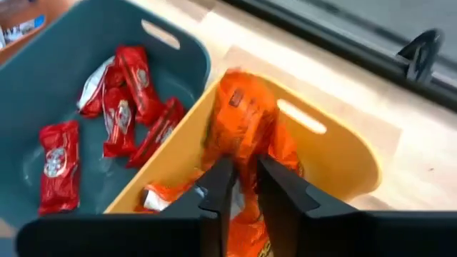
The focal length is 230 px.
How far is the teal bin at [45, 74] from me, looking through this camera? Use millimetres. Approx. 213 mm.
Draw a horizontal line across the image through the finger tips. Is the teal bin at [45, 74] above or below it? Above.
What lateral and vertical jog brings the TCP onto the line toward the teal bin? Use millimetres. Left 180 mm, up 27 mm.
